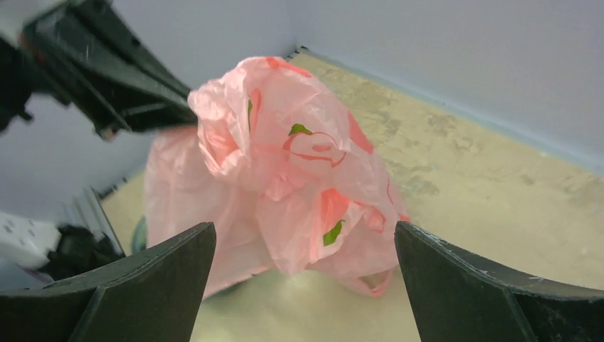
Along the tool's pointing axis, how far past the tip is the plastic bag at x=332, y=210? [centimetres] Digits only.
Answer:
9.4
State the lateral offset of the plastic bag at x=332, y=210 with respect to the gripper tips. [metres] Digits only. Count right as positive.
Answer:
0.025
